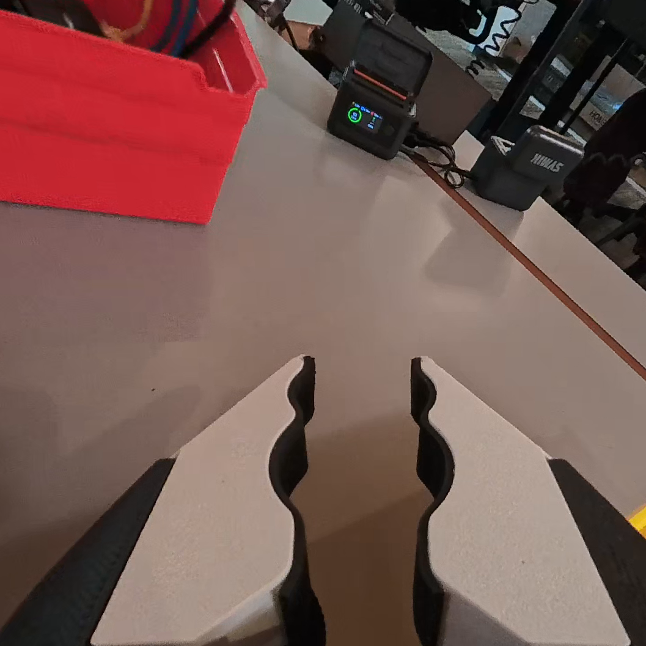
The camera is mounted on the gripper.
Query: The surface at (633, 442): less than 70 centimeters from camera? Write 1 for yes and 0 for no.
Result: 1
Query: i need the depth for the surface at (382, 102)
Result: I'd estimate 50.3 centimeters.
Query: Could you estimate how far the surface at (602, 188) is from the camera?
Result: The camera is 206.0 centimeters from the surface at (602, 188).
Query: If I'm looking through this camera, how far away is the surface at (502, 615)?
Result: Maybe 5.9 centimeters.
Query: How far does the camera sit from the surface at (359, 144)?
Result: Roughly 52.9 centimeters.
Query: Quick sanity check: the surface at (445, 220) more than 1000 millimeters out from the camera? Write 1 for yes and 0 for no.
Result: 0
